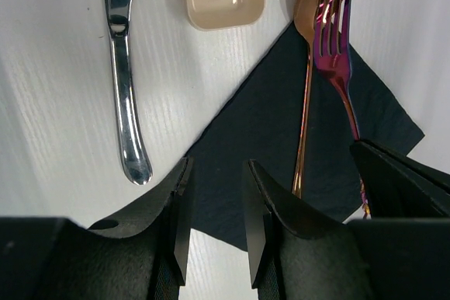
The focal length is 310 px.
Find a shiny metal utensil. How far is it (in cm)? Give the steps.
Pixel: (330, 44)
Edge pixels: (313, 48), (348, 47)
Span in pixels = √((348 - 313)² + (48 - 47)²) = 35 px
Physical span ≈ 2.2 cm
Depth = focal length × physical span / span in pixels = 310 × 2.2 / 35 = 19.5 cm
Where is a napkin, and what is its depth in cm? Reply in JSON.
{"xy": [257, 126], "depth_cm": 23.9}
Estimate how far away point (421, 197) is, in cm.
17.6
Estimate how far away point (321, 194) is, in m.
0.30
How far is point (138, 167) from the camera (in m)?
0.22
